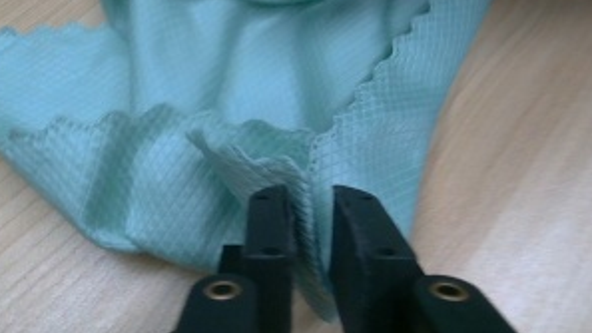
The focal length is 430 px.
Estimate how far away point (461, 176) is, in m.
0.152
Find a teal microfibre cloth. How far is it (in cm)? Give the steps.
Pixel: (244, 86)
Endpoints: (65, 26), (427, 142)
Span in pixels = √((427 − 65)² + (142 − 26)²) = 380 px
Actual span ≈ 15.0 cm
Distance from the camera = focal length × actual span / span in pixels = 430 × 15.0 / 380 = 17.0 cm
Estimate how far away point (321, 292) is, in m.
0.107
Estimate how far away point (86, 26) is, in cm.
17.8
